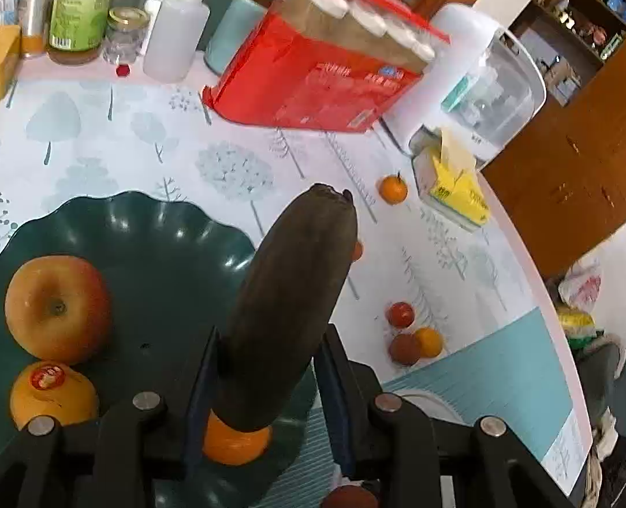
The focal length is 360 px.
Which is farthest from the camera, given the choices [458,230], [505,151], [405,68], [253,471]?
[505,151]

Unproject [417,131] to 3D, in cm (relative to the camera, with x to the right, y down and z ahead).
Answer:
(18.1, -20.3, 55.9)

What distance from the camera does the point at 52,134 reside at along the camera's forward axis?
0.844 ft

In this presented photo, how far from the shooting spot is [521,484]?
0.056 meters

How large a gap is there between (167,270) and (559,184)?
2.046 metres

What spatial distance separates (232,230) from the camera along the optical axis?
0.280m

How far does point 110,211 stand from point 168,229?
4.9 cm

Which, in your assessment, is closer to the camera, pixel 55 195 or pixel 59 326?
pixel 59 326

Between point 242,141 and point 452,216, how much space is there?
36.3 cm

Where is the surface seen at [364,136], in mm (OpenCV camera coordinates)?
(89, -191, 560)

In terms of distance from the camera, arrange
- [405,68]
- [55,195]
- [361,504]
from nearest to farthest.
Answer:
1. [361,504]
2. [55,195]
3. [405,68]

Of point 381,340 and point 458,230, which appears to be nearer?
point 381,340

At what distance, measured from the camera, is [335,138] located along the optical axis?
1.663 feet

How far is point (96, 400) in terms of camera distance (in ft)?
0.504

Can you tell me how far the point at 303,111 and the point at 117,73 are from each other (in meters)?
0.240

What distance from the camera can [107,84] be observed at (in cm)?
32.8

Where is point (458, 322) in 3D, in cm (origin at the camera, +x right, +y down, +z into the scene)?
(19.2, 8.9, 43.1)

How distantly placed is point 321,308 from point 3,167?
0.300 m

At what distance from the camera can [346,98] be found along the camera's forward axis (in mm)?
434

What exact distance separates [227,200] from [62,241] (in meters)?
0.163

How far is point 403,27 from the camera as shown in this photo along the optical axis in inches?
14.92

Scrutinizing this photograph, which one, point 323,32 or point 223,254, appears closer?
point 223,254

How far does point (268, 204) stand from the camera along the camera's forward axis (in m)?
0.359
